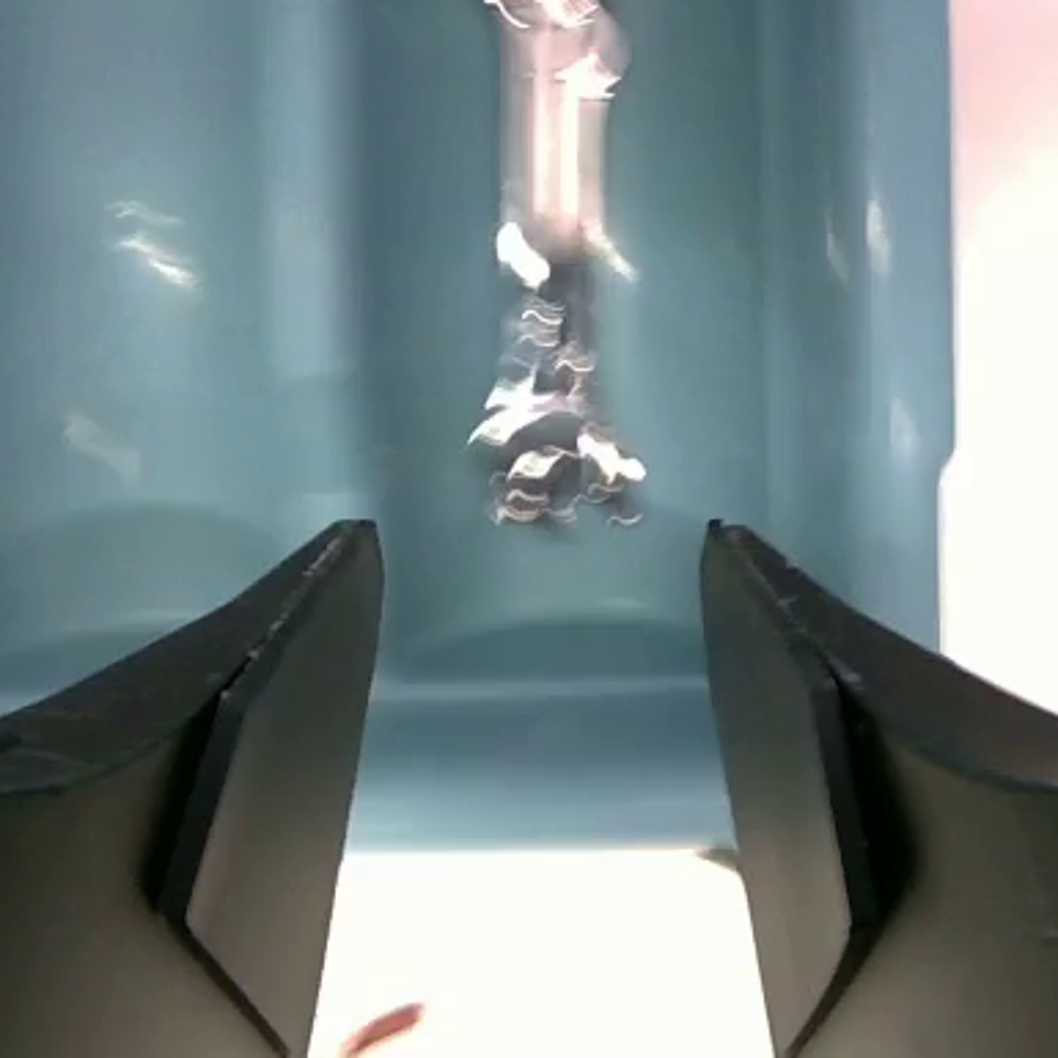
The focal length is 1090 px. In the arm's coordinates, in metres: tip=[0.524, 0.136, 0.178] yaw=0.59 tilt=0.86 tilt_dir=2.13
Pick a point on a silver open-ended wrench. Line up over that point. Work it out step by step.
Silver open-ended wrench: at (564, 56)
Spot straight below the gripper: (524, 471)
Gap right in the image ≈ 0.013 m
Gap up in the image ≈ 0.120 m
Image right, in the arm's axes = (cos(yaw), sin(yaw)) = (cos(0.59), sin(0.59)) = (0.831, 0.556)
Image up, in the arm's axes = (-sin(yaw), cos(yaw)) = (-0.556, 0.831)
Move = gap right · image right + gap up · image up = 0.013 · (0.831, 0.556) + 0.120 · (-0.556, 0.831) = (-0.056, 0.107) m
Goal = tip + move = (0.524, 0.136) + (-0.056, 0.107) = (0.468, 0.243) m
Distance to move = √((-0.056)² + 0.107²) = 0.121 m
Lined up before the move (within 0.02 m)? 0.121 ≥ 0.02, so no
